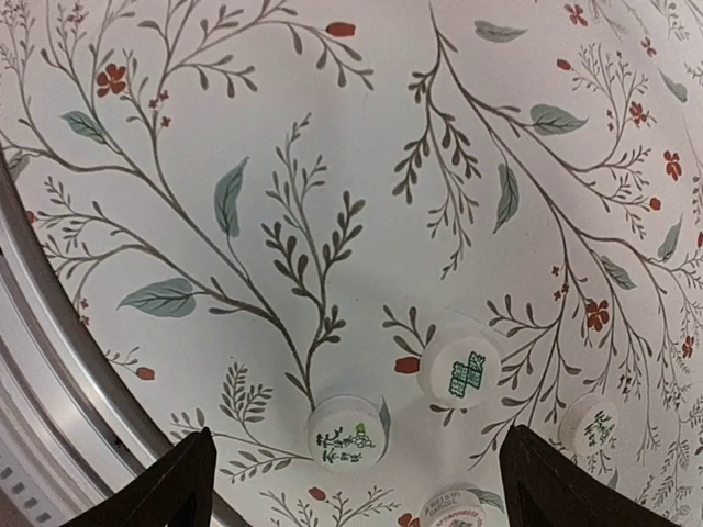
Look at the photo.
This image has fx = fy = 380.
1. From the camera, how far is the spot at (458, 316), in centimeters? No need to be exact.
14 cm or so.
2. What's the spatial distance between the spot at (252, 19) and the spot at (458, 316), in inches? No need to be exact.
6 in
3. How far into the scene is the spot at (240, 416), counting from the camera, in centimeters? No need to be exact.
It's 13 cm away.
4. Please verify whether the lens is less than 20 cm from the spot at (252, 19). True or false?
True.
